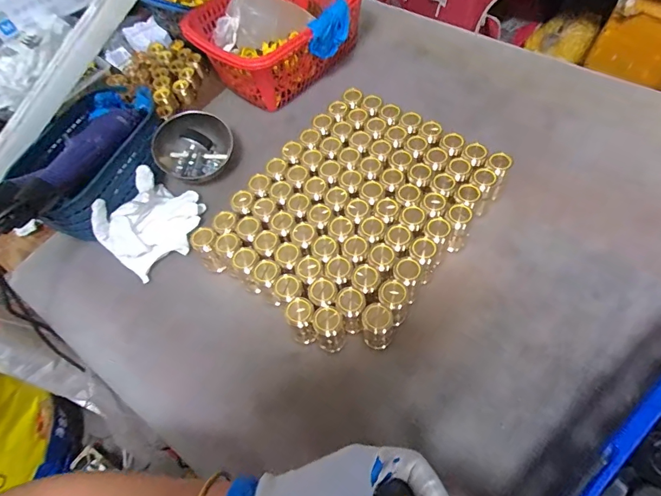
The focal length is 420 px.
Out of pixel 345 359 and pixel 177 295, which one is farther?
pixel 177 295

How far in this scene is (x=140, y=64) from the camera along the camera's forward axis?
743 mm

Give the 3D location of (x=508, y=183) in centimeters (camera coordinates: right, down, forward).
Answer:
(23.7, -8.6, 55.7)

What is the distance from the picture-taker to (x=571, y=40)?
1339 millimetres

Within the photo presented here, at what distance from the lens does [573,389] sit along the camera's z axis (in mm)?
425

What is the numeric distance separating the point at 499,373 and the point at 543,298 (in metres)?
0.11

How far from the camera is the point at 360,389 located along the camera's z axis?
0.45 metres

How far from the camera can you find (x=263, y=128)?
0.67 m

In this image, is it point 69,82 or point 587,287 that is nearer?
point 587,287

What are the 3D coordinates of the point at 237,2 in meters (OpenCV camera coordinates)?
(-0.146, -0.385, 0.654)

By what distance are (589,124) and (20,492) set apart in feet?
2.44

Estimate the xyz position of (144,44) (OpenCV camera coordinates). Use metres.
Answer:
(-0.343, -0.378, 0.773)

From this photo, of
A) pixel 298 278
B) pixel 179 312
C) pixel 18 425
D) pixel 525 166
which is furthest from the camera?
pixel 18 425

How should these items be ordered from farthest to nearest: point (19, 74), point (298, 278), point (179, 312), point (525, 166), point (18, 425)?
point (18, 425)
point (19, 74)
point (525, 166)
point (179, 312)
point (298, 278)

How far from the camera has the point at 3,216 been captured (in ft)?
1.48

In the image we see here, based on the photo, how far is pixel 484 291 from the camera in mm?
488

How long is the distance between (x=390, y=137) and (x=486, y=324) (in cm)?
26.8

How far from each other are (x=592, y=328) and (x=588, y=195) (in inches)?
6.98

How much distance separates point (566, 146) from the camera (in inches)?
22.50

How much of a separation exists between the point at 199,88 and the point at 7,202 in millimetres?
375

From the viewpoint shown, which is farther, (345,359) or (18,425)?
(18,425)

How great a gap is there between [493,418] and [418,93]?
48.3 cm

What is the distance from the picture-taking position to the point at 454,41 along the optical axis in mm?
719
